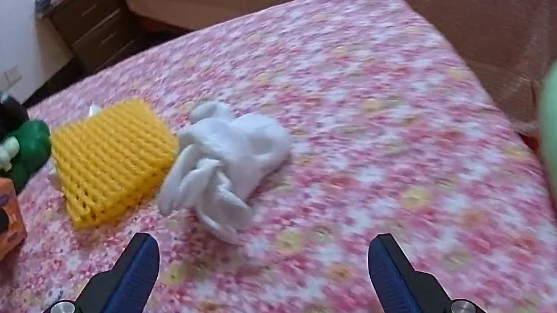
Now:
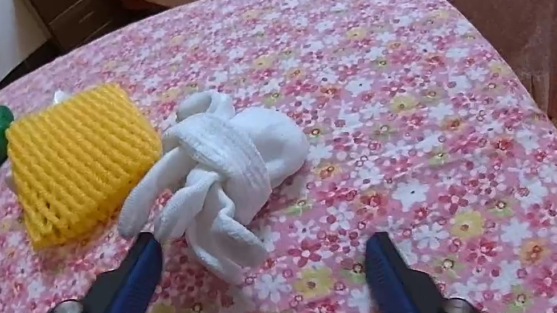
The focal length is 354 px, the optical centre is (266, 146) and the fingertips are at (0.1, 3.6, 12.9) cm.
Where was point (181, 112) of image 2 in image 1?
[193, 118]
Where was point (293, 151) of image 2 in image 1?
[279, 147]
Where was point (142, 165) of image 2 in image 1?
[163, 160]
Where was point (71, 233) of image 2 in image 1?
[105, 216]
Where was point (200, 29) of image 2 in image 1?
[211, 52]
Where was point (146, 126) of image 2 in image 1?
[166, 132]
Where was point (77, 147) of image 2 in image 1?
[110, 148]
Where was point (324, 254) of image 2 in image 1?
[299, 222]
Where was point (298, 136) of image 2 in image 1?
[284, 135]
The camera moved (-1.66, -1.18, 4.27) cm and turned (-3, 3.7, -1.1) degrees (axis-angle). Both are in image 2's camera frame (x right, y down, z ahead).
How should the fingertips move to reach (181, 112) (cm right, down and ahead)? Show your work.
In image 1: (193, 118)
Lens distortion: small
Corrected for the turn = (193, 118) rotated by (3, -3.7, 1.1) degrees = (169, 97)
Shift in y = 97 - 112 = -15 px
Pixels from centre = 97 - 146 = -49 px
Depth = (focal length * move down - pixels from centre * move ahead) / shift = (354 * (-1.18) - (-49) * 4.27) / (-15) = (-417.72 - (-209.23)) / (-15) = -208.49 / (-15) = 13.9 cm
Right of the camera = (x - centre x) * depth / focal length = (181 - 266) * 13.9 / 354 = -3.3 cm
Down from the camera = (y - centre y) * depth / focal length = (112 - 146) * 13.9 / 354 = -1.3 cm
Offset = (right, down, depth) - fingertips = (-3.3, -1.3, 13.9) - (0.1, 3.6, 12.9) = (-3.4, -4.9, 1.0) cm
Is that point where the fingertips would close? no
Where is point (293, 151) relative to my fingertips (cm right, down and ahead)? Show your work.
In image 1: (279, 147)
Lens distortion: small
Corrected for the turn = (279, 147) rotated by (3, -3.7, 1.1) degrees = (256, 128)
Shift in x = 256 - 293 = -37 px
Pixels from centre = 256 - 266 = -10 px
Depth = (focal length * move right - pixels from centre * move ahead) / shift = (354 * (-1.66) - (-10) * 4.27) / (-37) = (-587.64 - (-42.7)) / (-37) = -544.94 / (-37) = 14.7 cm
Right of the camera = (x - centre x) * depth / focal length = (293 - 266) * 14.7 / 354 = 1.1 cm
Down from the camera = (y - centre y) * depth / focal length = (151 - 146) * 14.7 / 354 = 0.2 cm
Offset = (right, down, depth) - fingertips = (1.1, 0.2, 14.7) - (0.1, 3.6, 12.9) = (1.0, -3.4, 1.8) cm
Is that point where the fingertips would close? no
